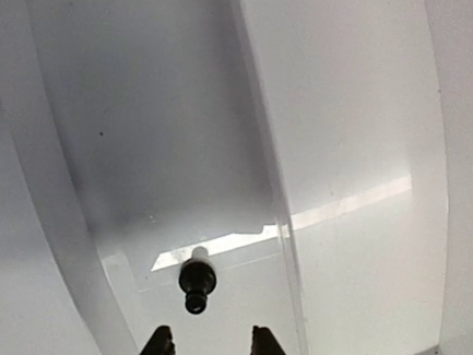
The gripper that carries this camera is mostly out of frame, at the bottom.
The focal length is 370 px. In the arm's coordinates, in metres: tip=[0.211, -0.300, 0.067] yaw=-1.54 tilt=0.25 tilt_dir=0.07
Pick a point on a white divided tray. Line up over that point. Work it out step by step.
White divided tray: pixel (114, 77)
Where the gripper would land: (214, 257)
Offset right in the picture ≈ -0.038 m
Offset up in the picture ≈ 0.073 m
Picture right, in the arm's axes = (cos(yaw), sin(yaw)) = (cos(-1.54), sin(-1.54)) = (0.031, -1.000)
Picture up, in the arm's axes = (-sin(yaw), cos(yaw)) = (1.000, 0.031)
Move = offset right × picture right + offset up × picture up = -0.038 × (0.031, -1.000) + 0.073 × (1.000, 0.031) = (0.072, 0.040) m
Target = tip + move = (0.211, -0.300) + (0.072, 0.040) = (0.283, -0.260) m
Distance to move = √(0.072² + 0.040²) = 0.082 m
Lined up to begin with (within 0.02 m)? 0.082 ≥ 0.02, so no
